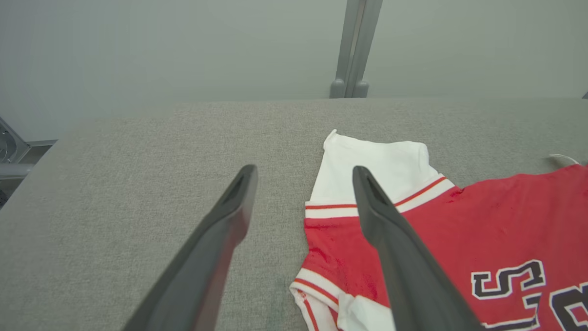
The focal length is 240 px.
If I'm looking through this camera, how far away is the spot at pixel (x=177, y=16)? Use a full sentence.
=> Relative to the camera, the spot at pixel (x=177, y=16) sits at a depth of 522 millimeters.
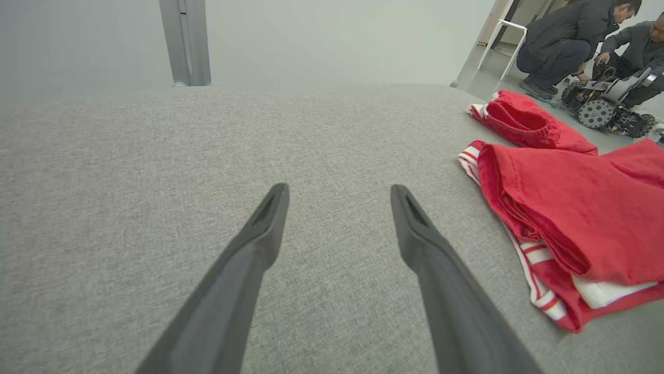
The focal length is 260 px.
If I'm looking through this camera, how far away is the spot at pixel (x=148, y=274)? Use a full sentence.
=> Relative to the camera, the spot at pixel (x=148, y=274) sits at a depth of 127 millimeters.
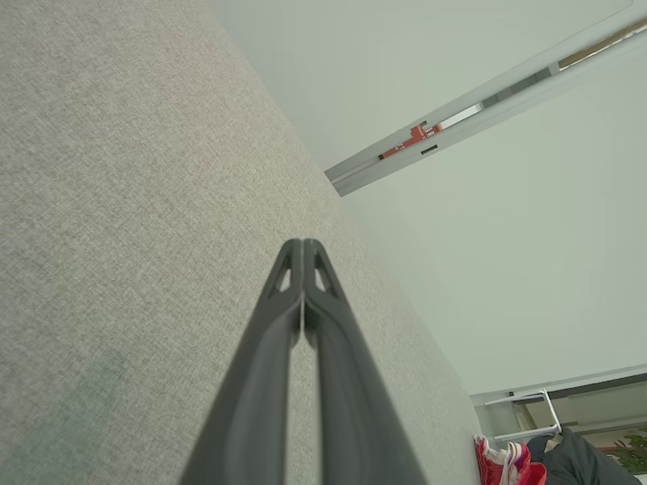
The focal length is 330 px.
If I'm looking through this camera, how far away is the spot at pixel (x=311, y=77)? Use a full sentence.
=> Relative to the camera, the spot at pixel (x=311, y=77) sits at a depth of 669 millimeters.
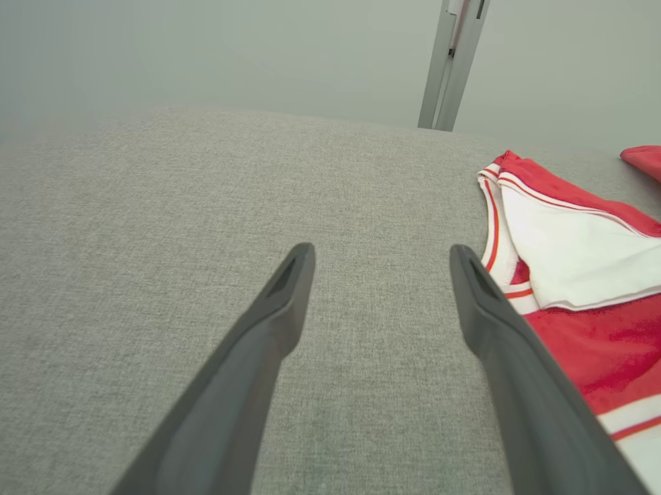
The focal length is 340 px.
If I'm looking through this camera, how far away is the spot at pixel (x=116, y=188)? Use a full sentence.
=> Relative to the camera, the spot at pixel (x=116, y=188) sits at a depth of 269 millimeters.
